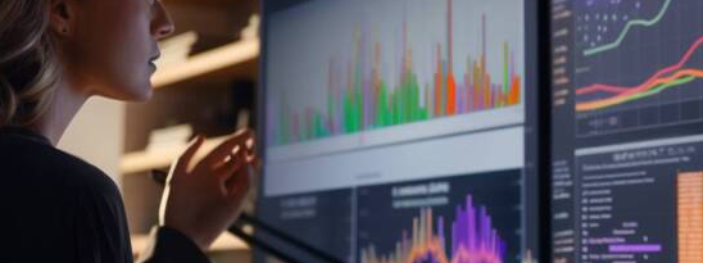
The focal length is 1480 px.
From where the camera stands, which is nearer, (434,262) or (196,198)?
(196,198)

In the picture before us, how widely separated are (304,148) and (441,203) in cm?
49

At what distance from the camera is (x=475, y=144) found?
86.7 inches

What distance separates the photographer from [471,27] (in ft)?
7.29

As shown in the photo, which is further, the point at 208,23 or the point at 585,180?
the point at 208,23

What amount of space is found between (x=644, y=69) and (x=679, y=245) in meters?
0.23

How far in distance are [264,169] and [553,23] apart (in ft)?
3.18

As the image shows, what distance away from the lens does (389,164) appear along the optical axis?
2441 mm

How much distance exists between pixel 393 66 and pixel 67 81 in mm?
1046

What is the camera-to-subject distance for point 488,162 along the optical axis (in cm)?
216

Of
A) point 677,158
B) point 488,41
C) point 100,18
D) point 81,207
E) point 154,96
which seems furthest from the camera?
point 154,96

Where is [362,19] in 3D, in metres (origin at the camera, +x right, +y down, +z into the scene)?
(0.02, -0.19, 2.54)

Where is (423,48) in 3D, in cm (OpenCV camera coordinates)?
(12, -13, 235)

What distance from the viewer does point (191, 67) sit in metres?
3.32

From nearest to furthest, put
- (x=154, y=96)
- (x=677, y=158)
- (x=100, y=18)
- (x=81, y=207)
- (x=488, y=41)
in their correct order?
(x=81, y=207) → (x=100, y=18) → (x=677, y=158) → (x=488, y=41) → (x=154, y=96)

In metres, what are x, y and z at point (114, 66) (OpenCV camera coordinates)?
(-0.24, -0.07, 1.49)

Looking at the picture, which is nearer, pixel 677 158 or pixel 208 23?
pixel 677 158

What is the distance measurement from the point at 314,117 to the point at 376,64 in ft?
0.79

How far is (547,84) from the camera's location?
202cm

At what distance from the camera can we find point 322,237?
2635 millimetres

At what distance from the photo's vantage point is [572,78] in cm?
197

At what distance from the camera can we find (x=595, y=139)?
1910mm

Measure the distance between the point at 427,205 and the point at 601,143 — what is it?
481mm
